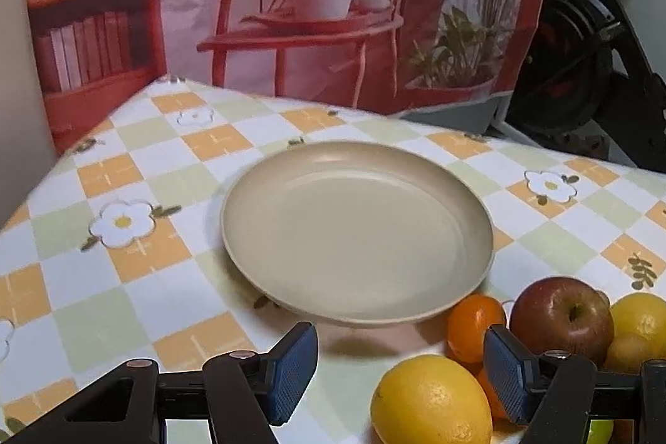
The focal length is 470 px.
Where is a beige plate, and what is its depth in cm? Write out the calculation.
Pixel: (353, 232)
Edge pixels: (222, 234), (492, 234)
Apparent size = 492 − 222 = 270 px
Real size ≈ 19.4 cm
Depth = focal length × real size ÷ apparent size = 470 × 19.4 ÷ 270 = 33.8 cm
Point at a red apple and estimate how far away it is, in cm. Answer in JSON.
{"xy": [558, 312], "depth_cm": 25.4}
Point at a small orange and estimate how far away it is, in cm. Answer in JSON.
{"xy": [475, 312], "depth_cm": 27.1}
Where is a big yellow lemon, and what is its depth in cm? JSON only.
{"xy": [430, 411], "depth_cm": 20.2}
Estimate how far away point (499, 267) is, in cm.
35.5
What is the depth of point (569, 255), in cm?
38.0
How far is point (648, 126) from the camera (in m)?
1.218
